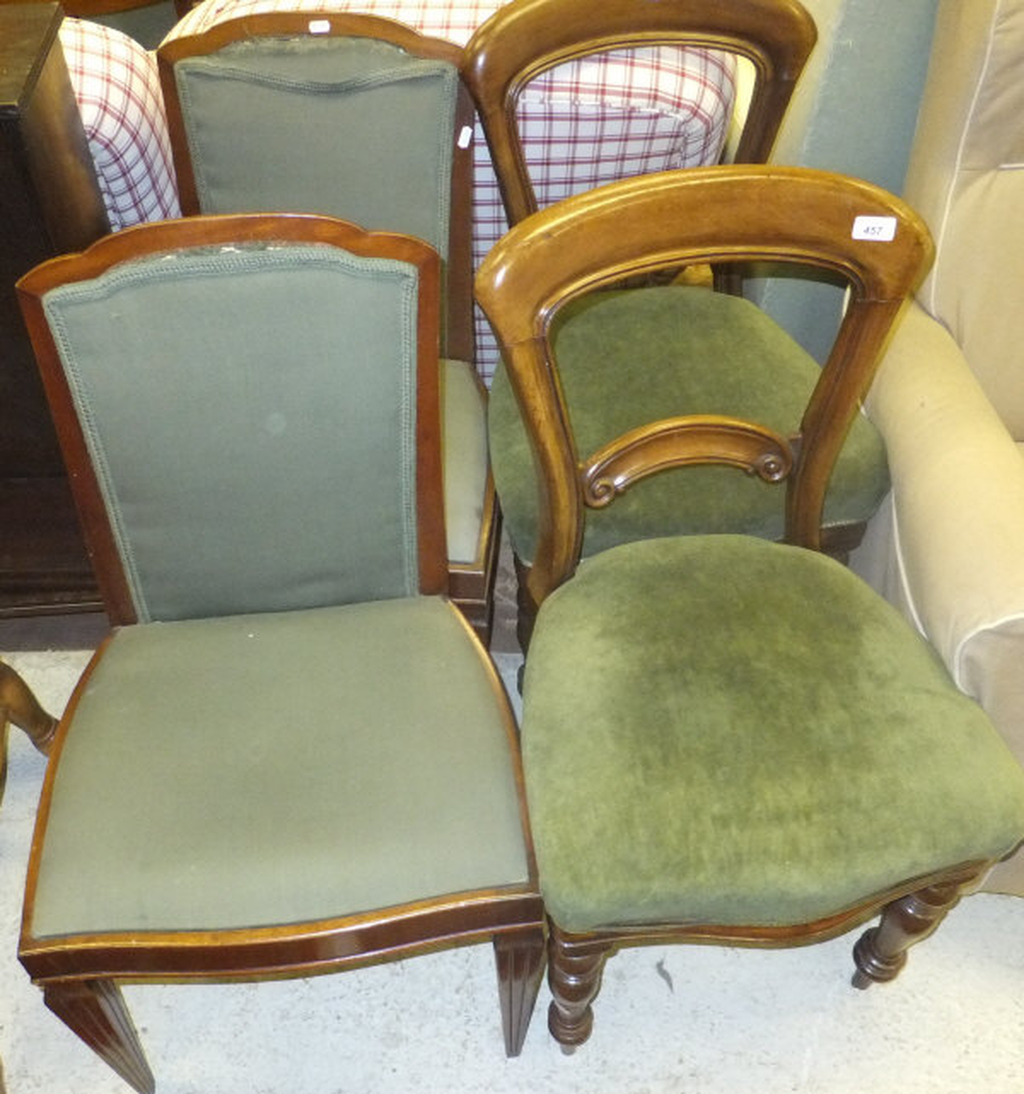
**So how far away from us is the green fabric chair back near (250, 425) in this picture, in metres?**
1.46 m

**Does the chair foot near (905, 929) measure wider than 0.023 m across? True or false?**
true

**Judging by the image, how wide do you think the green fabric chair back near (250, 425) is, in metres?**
0.36 m

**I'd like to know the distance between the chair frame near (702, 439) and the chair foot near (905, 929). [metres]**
0.56 m

